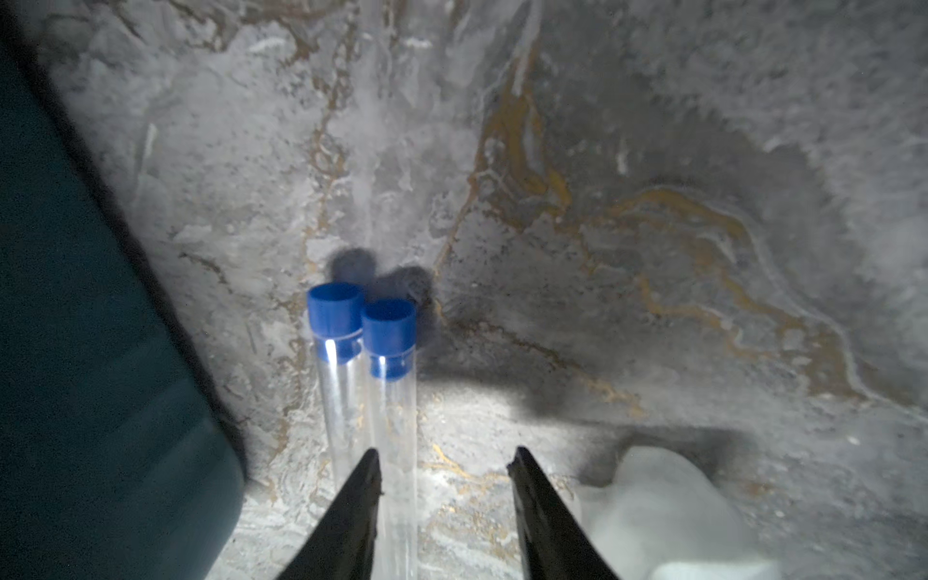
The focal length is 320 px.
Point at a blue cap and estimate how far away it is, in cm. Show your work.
Pixel: (336, 298)
Endpoints: (334, 282), (337, 337)
Span in the image = sqrt((337 - 334)^2 + (337 - 282)^2) = 55 px
Real span: about 1.5 cm
Depth = focal length * real span / span in the image = 320 * 1.5 / 55 = 8.7 cm
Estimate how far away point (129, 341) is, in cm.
9.7
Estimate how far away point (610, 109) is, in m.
0.075
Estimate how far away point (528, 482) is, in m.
0.078
